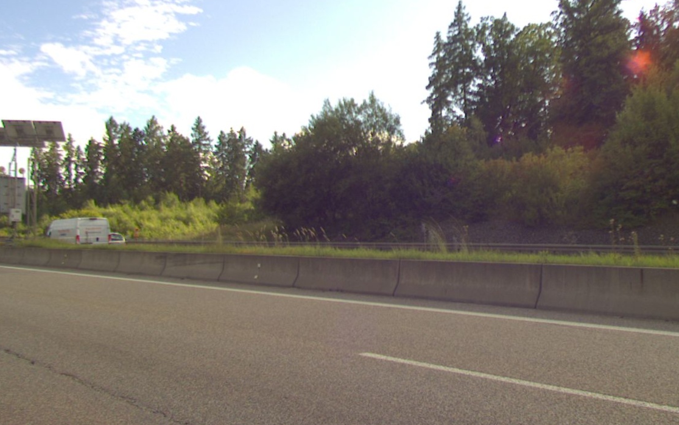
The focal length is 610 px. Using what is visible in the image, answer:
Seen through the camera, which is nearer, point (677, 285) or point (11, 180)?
point (677, 285)

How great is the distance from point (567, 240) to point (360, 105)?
20.1 m

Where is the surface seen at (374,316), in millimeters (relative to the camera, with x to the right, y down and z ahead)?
(616, 1766, 10558)

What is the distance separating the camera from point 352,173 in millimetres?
45688

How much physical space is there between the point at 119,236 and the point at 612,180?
27.5m

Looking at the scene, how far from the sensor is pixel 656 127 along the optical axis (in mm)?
32648

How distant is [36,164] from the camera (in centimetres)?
3380

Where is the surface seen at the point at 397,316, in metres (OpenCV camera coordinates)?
(1.01, 1.74, 10.36)

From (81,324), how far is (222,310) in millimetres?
2465

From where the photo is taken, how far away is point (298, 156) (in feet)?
158

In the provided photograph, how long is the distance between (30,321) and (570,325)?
30.1ft

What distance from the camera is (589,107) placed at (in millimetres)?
64848

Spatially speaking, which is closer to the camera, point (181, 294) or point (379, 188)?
point (181, 294)

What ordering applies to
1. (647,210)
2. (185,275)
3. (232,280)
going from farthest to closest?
(647,210), (185,275), (232,280)

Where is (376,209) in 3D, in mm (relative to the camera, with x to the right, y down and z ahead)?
(2855, -248, 46227)

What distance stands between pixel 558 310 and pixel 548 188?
91.2 ft

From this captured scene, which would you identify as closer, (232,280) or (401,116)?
(232,280)

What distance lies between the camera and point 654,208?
31188 millimetres

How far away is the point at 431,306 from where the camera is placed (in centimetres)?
1175

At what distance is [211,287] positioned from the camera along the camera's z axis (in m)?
17.1

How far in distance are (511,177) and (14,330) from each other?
34195mm

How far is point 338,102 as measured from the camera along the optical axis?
4936cm

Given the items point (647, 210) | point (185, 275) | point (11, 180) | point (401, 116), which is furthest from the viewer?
point (401, 116)
